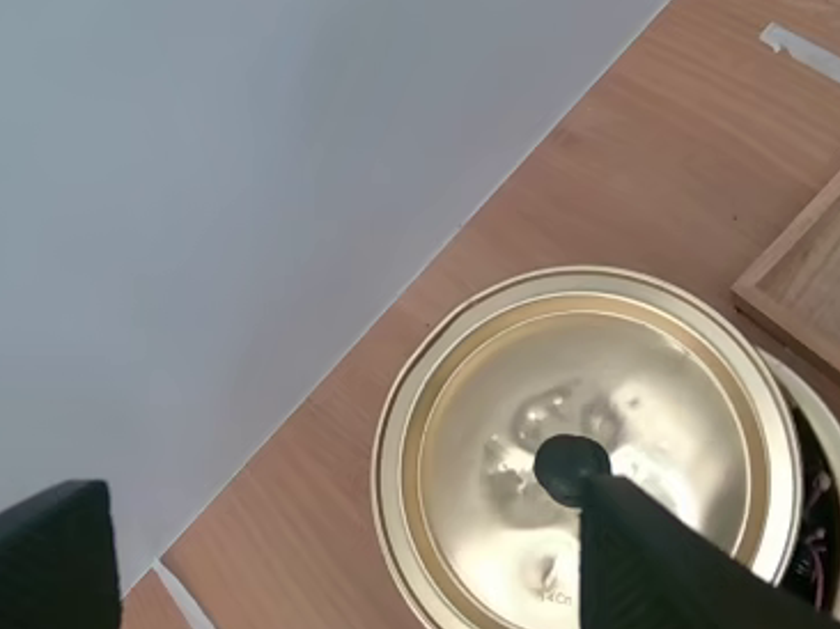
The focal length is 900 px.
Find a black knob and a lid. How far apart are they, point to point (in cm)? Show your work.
Black knob: pixel (558, 478), depth ≈ 34.5 cm
Lid: pixel (611, 356), depth ≈ 37.7 cm
Difference across the image ≈ 5.1 cm
Depth difference = 37.7 - 34.5 = 3.2 cm
Straight-line distance = √(difference across the image² + depth difference²) = √(5.1² + 3.2²) = 6.0 cm
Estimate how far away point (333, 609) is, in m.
0.47
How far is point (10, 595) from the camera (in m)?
0.09
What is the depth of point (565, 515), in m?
0.36
